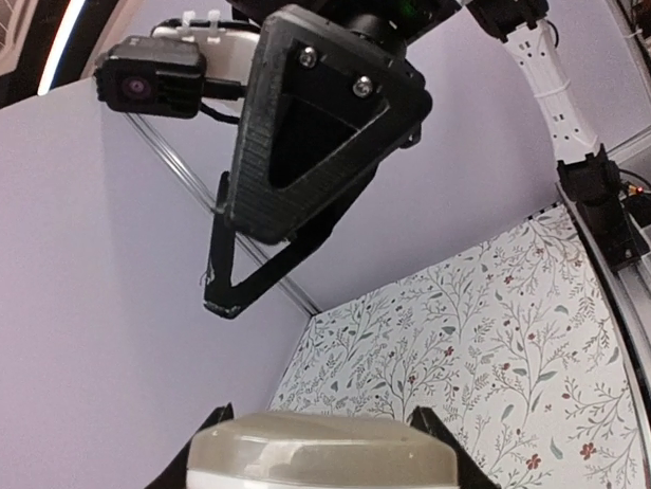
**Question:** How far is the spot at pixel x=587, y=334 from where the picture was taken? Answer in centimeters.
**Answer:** 37.2 cm

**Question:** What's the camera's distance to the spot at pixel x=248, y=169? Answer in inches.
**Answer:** 3.6 in

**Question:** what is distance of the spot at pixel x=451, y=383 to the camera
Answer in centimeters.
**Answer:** 48.5 cm

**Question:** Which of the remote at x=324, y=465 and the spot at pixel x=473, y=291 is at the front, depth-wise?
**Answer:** the remote at x=324, y=465

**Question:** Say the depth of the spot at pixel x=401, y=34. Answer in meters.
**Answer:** 0.202 m

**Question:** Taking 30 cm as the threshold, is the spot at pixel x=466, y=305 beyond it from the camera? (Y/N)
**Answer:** Y

